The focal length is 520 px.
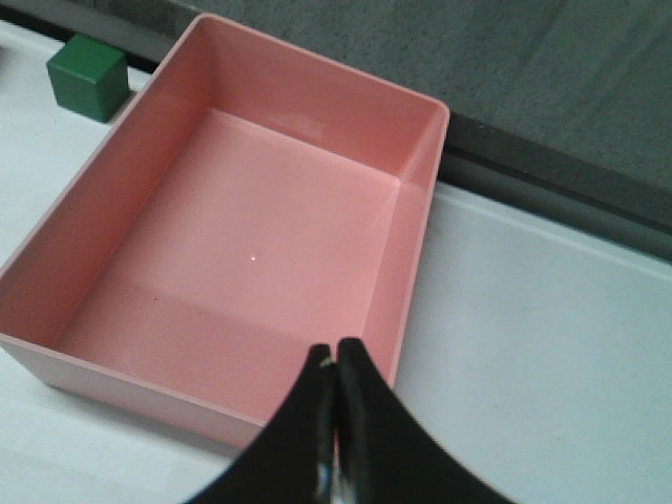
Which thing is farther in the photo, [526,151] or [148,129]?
[526,151]

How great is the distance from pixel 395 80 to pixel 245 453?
0.471 meters

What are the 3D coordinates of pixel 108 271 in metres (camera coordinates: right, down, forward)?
(-0.178, 0.025, 0.413)

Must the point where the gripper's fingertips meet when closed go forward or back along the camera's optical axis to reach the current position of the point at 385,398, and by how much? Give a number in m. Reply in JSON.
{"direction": "back", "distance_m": 0.029}

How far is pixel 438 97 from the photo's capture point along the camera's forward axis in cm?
49.3

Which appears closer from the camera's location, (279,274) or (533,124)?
(279,274)

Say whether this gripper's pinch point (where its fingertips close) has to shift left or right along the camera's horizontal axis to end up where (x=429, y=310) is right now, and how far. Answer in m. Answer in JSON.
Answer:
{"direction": "right", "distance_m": 0.086}

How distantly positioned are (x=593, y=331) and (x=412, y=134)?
0.258 meters

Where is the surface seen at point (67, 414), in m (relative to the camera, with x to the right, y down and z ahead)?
(-0.180, 0.119, 0.355)

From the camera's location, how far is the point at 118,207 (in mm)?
408

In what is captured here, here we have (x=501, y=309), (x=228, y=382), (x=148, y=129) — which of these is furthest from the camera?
(x=501, y=309)

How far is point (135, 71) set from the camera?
1.755 feet

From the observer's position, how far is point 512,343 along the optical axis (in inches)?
18.63

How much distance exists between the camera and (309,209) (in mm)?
495

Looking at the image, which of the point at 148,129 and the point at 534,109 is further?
the point at 534,109

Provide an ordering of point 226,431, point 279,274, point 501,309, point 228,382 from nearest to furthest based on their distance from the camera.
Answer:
point 226,431 → point 228,382 → point 279,274 → point 501,309

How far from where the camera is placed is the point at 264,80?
487mm

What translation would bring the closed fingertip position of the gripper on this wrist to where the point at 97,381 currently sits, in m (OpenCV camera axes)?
(-0.141, 0.051, 0.189)

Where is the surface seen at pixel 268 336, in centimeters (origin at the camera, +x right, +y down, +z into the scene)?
(-5.2, 7.8, 41.6)

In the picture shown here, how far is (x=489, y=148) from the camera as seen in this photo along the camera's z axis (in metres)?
0.508

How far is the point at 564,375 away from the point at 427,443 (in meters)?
0.449

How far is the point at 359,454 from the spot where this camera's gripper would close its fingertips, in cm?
4.4

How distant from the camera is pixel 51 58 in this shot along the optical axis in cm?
45.7

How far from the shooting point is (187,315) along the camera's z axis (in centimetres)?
41.0

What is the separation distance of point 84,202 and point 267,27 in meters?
0.242

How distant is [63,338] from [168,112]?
0.198 metres

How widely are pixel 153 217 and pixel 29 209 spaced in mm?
98
